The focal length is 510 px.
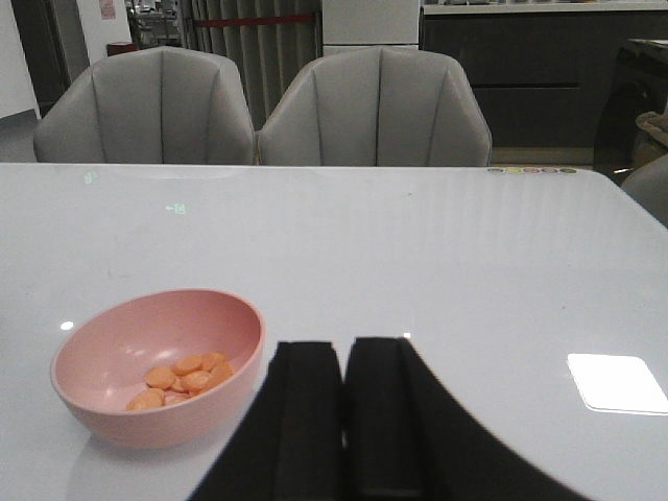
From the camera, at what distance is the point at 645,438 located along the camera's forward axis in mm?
333

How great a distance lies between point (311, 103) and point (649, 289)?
0.786 meters

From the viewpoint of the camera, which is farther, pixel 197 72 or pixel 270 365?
pixel 197 72

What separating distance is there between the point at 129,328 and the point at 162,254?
0.210m

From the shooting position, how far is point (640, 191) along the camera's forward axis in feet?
2.348

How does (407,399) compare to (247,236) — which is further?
(247,236)

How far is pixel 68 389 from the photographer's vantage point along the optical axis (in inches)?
12.70

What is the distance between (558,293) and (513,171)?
1.221 ft

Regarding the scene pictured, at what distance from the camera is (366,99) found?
113.1 cm

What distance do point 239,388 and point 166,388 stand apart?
0.086m

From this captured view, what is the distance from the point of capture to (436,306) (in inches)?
18.88

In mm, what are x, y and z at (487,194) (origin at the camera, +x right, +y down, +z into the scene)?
(224, -63, 735)

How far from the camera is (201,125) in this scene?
1151 mm

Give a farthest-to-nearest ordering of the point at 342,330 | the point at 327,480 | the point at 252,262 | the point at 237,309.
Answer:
the point at 252,262 > the point at 342,330 > the point at 237,309 > the point at 327,480

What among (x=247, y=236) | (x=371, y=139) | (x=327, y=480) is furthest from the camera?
(x=371, y=139)

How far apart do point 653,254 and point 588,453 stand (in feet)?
1.088

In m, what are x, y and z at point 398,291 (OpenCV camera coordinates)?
(0.066, 0.052, 0.504)

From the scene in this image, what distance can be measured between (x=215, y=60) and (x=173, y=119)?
164 mm

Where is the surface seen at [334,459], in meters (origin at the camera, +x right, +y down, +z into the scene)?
(0.001, 0.034, 0.079)

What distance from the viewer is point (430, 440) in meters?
0.077

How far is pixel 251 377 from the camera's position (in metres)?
0.329

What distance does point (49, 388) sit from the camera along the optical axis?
0.390 metres

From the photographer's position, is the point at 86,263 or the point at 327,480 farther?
the point at 86,263
